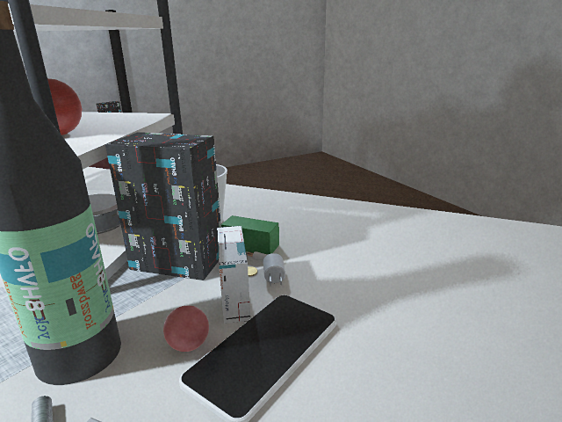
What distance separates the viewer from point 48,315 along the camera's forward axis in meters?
0.320

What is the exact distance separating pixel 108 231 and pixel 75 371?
0.908ft

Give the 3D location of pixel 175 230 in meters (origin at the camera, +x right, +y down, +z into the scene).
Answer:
(-0.127, 0.024, 0.477)

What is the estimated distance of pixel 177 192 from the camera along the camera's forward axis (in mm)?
455

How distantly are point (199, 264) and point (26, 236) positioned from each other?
21.9 centimetres

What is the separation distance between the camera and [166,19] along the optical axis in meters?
0.603

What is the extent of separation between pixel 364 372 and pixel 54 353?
0.268 metres

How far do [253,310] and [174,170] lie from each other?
0.178 m

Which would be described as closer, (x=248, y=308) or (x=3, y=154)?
(x=3, y=154)

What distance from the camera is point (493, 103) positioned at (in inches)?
93.61

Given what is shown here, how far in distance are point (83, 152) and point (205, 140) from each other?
0.444 ft

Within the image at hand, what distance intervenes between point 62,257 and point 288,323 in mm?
218

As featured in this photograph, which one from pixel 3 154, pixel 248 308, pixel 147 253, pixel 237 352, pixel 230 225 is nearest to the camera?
pixel 3 154

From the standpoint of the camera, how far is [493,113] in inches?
94.13

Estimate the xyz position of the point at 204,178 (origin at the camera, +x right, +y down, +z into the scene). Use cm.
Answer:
(-9.1, -3.9, 47.0)

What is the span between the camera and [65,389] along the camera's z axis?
0.345 meters

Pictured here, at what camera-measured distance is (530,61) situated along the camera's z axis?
214.3 centimetres

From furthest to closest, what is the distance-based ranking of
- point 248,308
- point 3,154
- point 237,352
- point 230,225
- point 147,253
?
point 230,225 > point 147,253 > point 248,308 > point 237,352 > point 3,154

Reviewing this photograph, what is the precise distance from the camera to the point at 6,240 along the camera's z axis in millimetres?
293

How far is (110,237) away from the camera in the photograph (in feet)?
1.876

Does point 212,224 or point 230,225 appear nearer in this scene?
point 212,224

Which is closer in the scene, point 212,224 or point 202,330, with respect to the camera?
point 202,330

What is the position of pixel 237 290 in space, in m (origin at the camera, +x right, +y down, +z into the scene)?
(-0.044, 0.081, 0.408)
